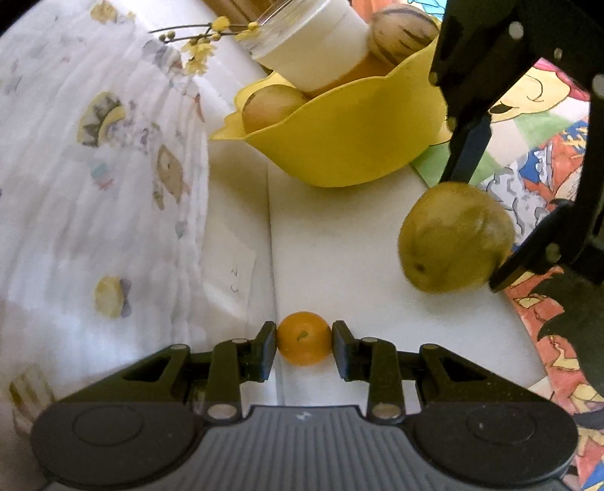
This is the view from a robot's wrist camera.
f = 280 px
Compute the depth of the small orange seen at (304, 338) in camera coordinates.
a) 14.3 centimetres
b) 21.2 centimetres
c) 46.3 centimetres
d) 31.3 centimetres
a) 14.3 centimetres
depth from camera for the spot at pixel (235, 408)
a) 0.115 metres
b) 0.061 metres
b) 0.061 metres
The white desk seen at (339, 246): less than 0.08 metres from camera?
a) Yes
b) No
b) No
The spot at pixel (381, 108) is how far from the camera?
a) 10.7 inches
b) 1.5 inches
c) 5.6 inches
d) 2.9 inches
c) 5.6 inches
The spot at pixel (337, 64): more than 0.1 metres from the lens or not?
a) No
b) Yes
b) Yes
